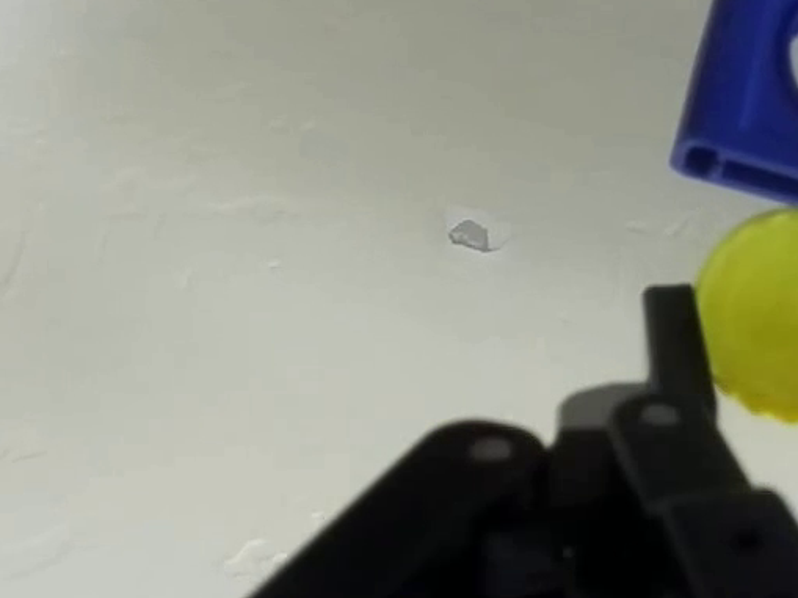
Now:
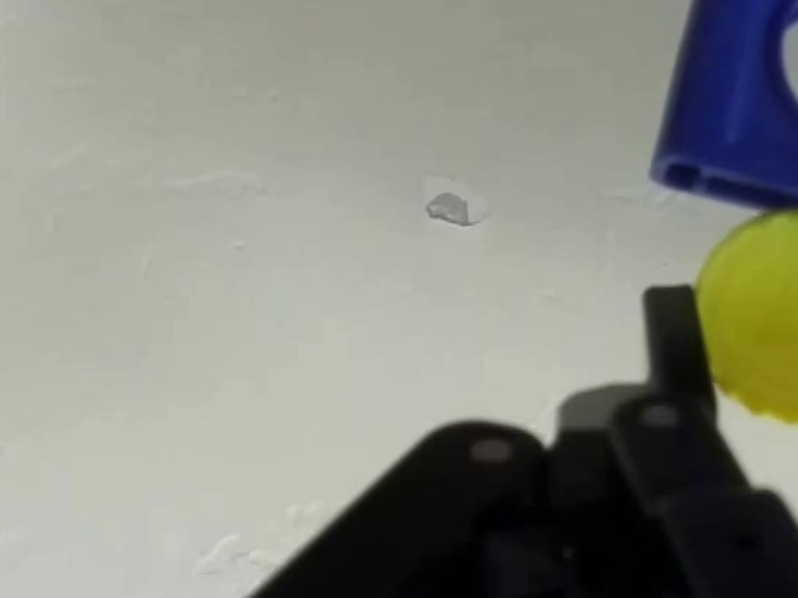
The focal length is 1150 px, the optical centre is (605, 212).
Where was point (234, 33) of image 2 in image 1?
[276, 69]
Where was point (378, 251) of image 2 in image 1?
[406, 274]
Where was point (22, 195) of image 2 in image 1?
[74, 214]
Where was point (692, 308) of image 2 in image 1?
on the gripper
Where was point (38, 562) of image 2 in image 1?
[74, 562]
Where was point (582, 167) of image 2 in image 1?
[599, 200]
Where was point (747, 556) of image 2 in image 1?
on the gripper
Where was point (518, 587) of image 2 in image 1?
on the gripper
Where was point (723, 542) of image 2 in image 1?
on the gripper
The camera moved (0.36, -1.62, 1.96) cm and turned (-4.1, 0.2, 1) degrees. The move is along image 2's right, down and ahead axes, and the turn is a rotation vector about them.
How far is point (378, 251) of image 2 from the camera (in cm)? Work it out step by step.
In image 1: (406, 274)
Lens distortion: small
Without the rotation = (406, 274) rotated by (4.1, -0.2, -1) degrees = (403, 195)
Shift in y = 195 - 251 = -56 px
Pixels from centre = 195 - 212 = -17 px
Depth = (focal length * move down - pixels from centre * move ahead) / shift = (1150 * (-1.62) - (-17) * 1.96) / (-56) = (-1863 - (-33.32)) / (-56) = -1829.68 / (-56) = 32.7 cm
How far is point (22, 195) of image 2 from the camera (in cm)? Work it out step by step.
In image 1: (74, 214)
Lens distortion: small
Without the rotation = (74, 214) rotated by (4.1, -0.2, -1) degrees = (67, 141)
Shift in y = 141 - 195 = -54 px
Pixels from centre = 141 - 212 = -71 px
Depth = (focal length * move down - pixels from centre * move ahead) / shift = (1150 * (-1.62) - (-71) * 1.96) / (-54) = (-1863 - (-139.16)) / (-54) = -1723.84 / (-54) = 31.9 cm
